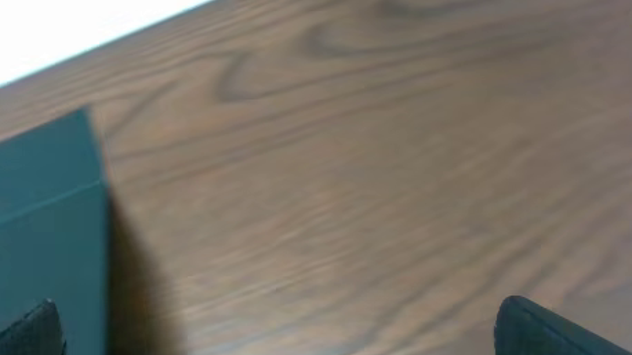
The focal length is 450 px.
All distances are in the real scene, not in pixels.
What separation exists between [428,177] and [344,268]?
102 mm

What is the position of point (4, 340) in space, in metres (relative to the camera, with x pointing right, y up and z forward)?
(-0.053, -0.028, 0.071)

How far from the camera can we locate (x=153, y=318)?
0.370 meters

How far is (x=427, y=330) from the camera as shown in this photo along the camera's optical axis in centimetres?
35.7

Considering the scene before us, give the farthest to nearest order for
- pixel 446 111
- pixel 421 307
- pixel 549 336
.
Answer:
pixel 446 111
pixel 421 307
pixel 549 336

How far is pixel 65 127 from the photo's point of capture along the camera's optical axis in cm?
40.6

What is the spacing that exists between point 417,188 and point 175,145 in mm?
214

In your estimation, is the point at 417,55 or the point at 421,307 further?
the point at 417,55

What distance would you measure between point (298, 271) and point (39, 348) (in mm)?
294

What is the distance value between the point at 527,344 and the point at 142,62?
1.352ft

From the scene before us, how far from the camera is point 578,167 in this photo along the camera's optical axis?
373 mm

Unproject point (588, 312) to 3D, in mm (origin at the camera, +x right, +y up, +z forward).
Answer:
(201, -100, 353)

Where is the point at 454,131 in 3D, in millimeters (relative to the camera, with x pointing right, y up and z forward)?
(114, 38, 385)

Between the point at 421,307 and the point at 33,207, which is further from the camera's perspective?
the point at 33,207

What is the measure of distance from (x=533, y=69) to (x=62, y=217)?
16.73 inches

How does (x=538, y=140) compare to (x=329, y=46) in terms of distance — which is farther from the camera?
(x=329, y=46)

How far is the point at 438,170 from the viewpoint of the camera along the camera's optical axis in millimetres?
380

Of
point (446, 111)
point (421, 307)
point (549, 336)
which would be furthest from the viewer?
point (446, 111)

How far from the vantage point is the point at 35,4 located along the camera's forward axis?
1.180 ft

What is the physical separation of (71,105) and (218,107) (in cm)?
14.9

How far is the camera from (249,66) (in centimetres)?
40.8

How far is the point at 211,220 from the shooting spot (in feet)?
1.256

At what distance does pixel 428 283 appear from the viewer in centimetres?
36.3
